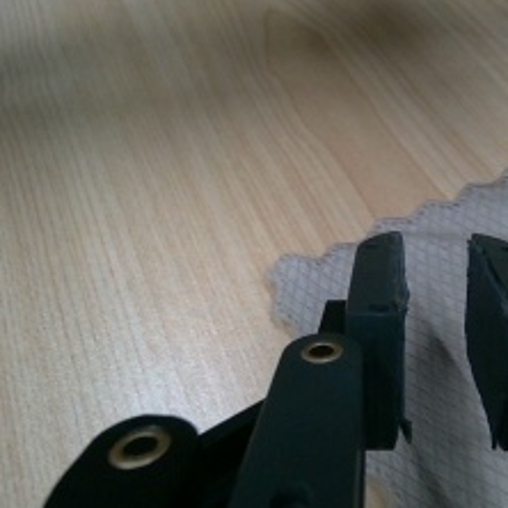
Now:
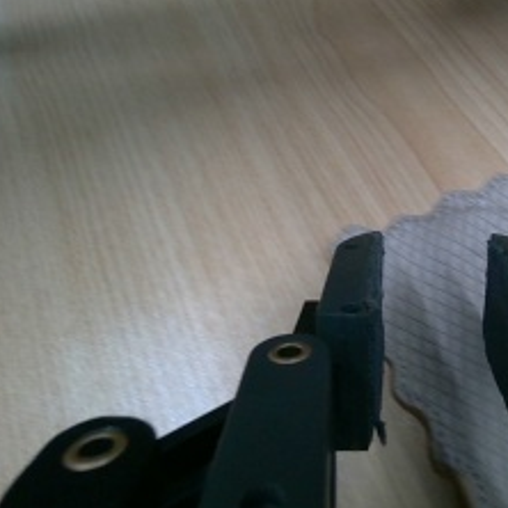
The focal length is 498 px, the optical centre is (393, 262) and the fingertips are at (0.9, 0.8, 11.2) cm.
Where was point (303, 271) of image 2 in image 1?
[243, 296]
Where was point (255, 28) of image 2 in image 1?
[209, 66]
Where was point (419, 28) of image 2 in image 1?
[364, 64]
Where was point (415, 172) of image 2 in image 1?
[352, 201]
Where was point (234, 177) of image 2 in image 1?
[183, 209]
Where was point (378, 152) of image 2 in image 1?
[319, 182]
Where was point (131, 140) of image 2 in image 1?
[88, 175]
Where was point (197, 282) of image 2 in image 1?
[145, 309]
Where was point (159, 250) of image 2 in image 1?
[110, 280]
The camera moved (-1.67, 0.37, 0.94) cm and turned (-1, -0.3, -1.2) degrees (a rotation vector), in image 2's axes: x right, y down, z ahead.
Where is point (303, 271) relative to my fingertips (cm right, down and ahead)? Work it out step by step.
Same point in image 1: (243, 296)
Lens distortion: small
Without the rotation = (243, 296) rotated by (1, 0.3, 1.2) degrees = (245, 284)
Disparity in x = 245 - 303 = -58 px
Pixels from centre = 245 - 393 = -148 px
Depth = (focal length * move right - pixels from centre * move ahead) / disparity = (498 * (-1.67) - (-148) * 0.94) / (-58) = (-831.66 - (-139.12)) / (-58) = -692.54 / (-58) = 11.9 cm
Right of the camera = (x - centre x) * depth / focal length = (303 - 393) * 11.9 / 498 = -2.2 cm
Down from the camera = (y - centre y) * depth / focal length = (271 - 262) * 11.9 / 498 = 0.2 cm
Offset = (right, down, depth) - fingertips = (-2.2, 0.2, 11.9) - (0.9, 0.8, 11.2) = (-3.1, -0.6, 0.7) cm
Would closing now pinch that exact spot? maybe
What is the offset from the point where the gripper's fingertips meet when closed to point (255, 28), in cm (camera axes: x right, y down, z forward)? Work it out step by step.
Same point in image 1: (209, 66)
Lens distortion: small
Without the rotation = (209, 66) rotated by (1, 0.3, 1.2) degrees = (215, 52)
Disparity in x = 215 - 255 = -40 px
Pixels from centre = 215 - 393 = -178 px
Depth = (focal length * move right - pixels from centre * move ahead) / disparity = (498 * (-1.67) - (-178) * 0.94) / (-40) = (-831.66 - (-167.32)) / (-40) = -664.34 / (-40) = 16.6 cm
Right of the camera = (x - centre x) * depth / focal length = (255 - 393) * 16.6 / 498 = -4.6 cm
Down from the camera = (y - centre y) * depth / focal length = (28 - 262) * 16.6 / 498 = -7.8 cm
Offset = (right, down, depth) - fingertips = (-4.6, -7.8, 16.6) - (0.9, 0.8, 11.2) = (-5.5, -8.6, 5.4) cm
Would closing now pinch that exact spot? no
